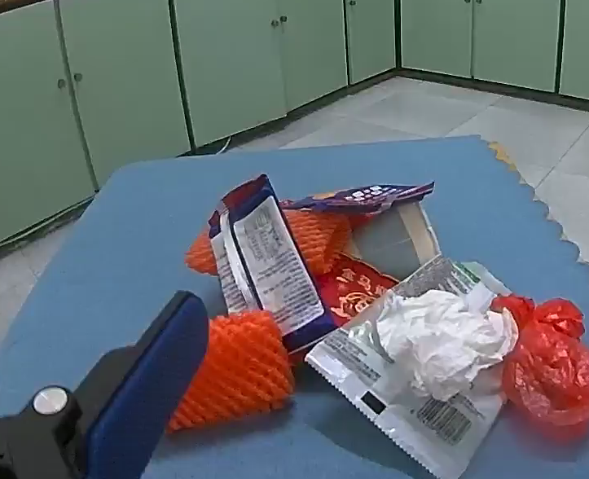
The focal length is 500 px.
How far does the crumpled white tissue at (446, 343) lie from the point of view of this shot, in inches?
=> 10.9 in
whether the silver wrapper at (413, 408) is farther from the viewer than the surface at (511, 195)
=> no
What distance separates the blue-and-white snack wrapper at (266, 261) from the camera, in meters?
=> 0.352 m
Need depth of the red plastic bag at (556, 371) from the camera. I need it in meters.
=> 0.275 m
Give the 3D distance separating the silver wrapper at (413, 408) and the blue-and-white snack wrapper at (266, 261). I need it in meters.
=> 0.140 m
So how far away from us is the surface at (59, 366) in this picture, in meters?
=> 0.392 m
